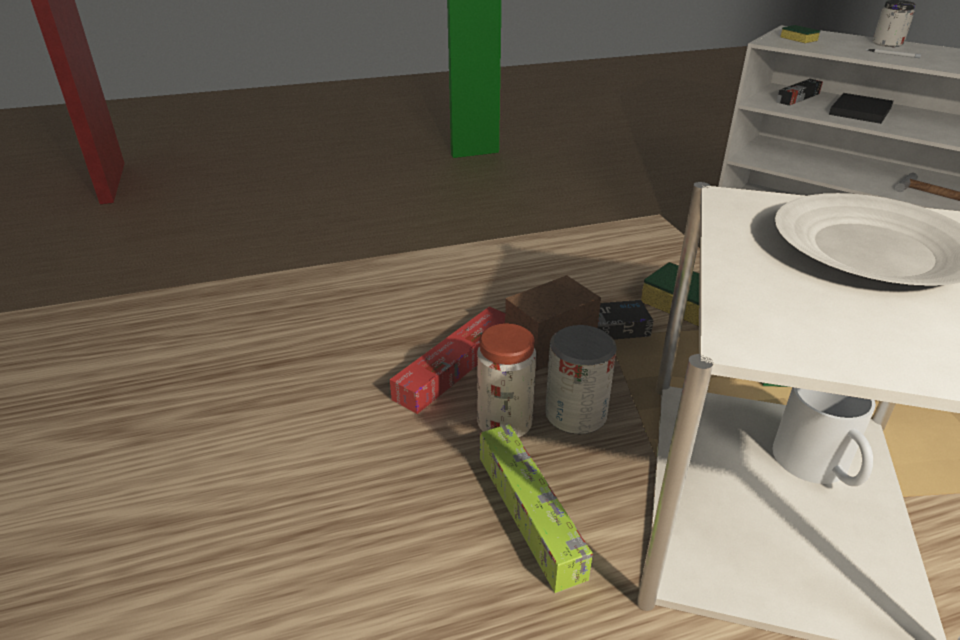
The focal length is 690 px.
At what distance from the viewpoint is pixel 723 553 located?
663 millimetres

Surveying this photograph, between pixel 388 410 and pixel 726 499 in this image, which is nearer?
pixel 726 499

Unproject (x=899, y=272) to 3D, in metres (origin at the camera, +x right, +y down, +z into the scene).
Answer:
(0.341, -0.039, 0.563)

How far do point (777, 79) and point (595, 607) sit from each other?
216.2cm

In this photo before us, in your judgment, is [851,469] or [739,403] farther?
[739,403]

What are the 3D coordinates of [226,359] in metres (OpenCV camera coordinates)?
(-0.340, 0.053, 0.930)

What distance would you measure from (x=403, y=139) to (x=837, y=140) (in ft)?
7.66

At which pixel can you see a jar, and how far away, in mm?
(506, 378), 745 mm

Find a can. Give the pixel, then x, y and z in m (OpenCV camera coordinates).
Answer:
[579,378], at (0.109, 0.064, 0.760)

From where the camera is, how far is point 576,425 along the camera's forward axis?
0.80m

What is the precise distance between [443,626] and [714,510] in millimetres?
297

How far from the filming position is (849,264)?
1.883ft

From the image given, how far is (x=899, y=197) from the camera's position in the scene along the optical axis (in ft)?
6.52

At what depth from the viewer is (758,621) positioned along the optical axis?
605mm

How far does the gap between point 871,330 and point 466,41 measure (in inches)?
125.47

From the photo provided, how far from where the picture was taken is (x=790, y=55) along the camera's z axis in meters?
2.24

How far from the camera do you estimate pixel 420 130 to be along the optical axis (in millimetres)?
4034

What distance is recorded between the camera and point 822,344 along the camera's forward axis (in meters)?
0.49

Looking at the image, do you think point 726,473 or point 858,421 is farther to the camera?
point 726,473
